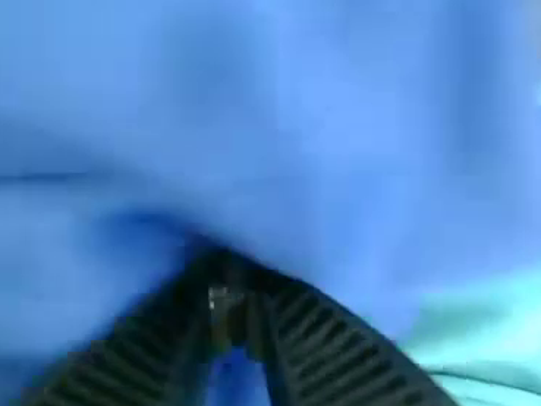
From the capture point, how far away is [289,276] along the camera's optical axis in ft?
0.40

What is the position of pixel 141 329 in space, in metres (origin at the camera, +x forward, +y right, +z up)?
(0.107, -0.021, -0.020)

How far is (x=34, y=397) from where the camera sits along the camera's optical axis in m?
0.09

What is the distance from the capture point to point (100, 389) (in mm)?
94

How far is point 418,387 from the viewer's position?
9.3 cm

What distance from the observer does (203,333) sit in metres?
0.11

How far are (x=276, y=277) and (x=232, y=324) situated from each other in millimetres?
12

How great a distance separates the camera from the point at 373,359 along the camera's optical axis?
99mm

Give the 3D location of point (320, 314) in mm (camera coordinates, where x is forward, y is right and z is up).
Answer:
(110, 8, -18)

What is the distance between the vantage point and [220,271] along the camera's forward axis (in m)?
0.12

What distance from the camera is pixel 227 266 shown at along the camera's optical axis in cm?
12.7

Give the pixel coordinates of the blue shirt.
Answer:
(178, 44)
